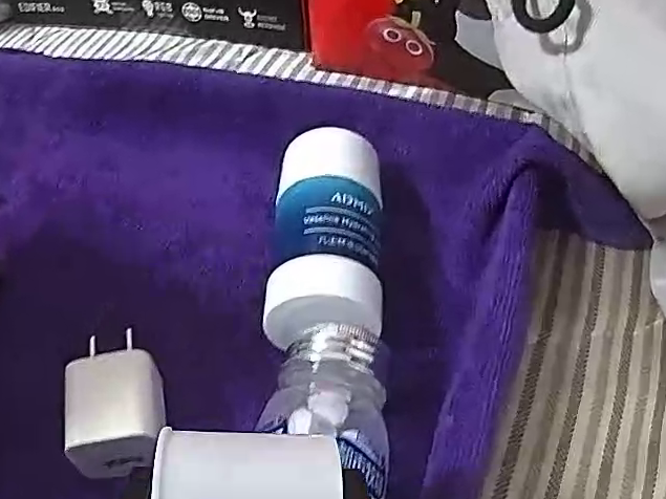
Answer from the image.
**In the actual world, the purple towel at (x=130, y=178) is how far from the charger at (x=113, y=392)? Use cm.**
12.1

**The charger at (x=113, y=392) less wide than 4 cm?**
Yes.

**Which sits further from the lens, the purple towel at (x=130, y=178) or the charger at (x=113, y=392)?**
purple towel

